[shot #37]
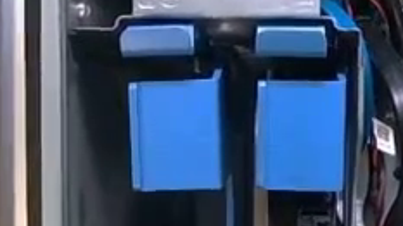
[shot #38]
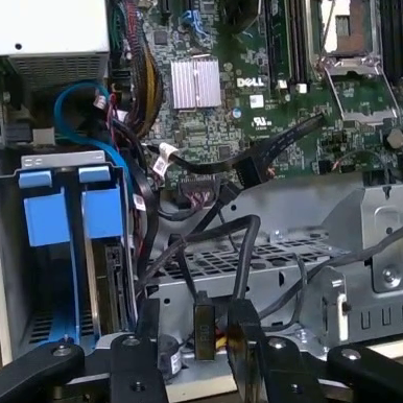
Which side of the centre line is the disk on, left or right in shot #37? right
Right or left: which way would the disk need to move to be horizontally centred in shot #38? right
